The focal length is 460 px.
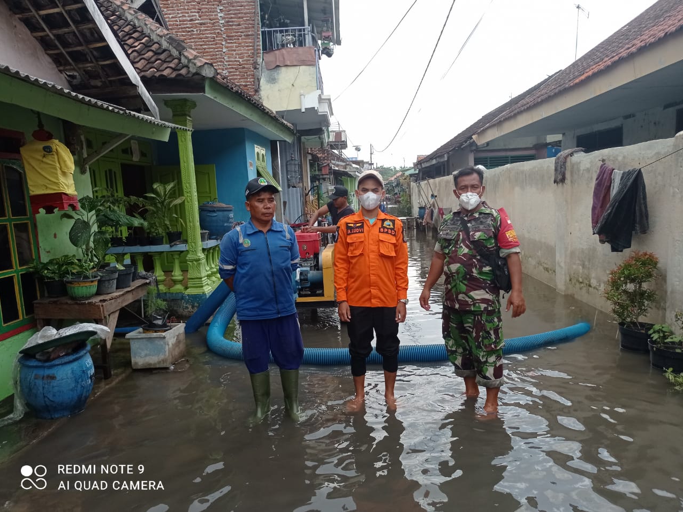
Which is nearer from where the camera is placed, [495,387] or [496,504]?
[496,504]

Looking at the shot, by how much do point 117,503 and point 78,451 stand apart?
0.82m

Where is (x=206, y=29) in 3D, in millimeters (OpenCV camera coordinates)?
(-3736, -6273, 12773)

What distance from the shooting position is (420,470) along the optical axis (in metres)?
2.95

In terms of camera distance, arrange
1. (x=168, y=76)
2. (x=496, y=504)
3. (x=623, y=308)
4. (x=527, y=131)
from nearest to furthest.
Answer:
(x=496, y=504), (x=623, y=308), (x=168, y=76), (x=527, y=131)

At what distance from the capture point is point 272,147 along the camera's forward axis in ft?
42.6

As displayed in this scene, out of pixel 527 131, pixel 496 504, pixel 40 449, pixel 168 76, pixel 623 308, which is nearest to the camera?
pixel 496 504

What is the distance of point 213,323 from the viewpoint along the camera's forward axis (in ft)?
19.7

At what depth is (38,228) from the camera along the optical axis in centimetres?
480

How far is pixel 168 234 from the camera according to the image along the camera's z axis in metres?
7.04

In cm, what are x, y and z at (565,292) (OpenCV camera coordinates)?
(374, 62, 772)

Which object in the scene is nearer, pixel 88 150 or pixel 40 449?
pixel 40 449

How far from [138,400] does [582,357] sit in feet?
14.7

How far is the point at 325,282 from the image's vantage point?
6355mm

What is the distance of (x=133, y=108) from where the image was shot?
227 inches

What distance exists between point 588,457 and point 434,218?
1591 cm

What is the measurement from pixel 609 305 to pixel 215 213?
20.3ft

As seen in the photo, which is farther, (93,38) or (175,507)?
(93,38)

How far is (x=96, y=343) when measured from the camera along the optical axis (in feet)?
18.4

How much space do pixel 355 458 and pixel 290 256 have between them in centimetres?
157

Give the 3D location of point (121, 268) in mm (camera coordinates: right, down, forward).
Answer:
(-2557, 143, 5379)

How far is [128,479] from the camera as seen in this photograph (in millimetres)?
2965

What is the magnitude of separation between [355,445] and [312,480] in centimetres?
50
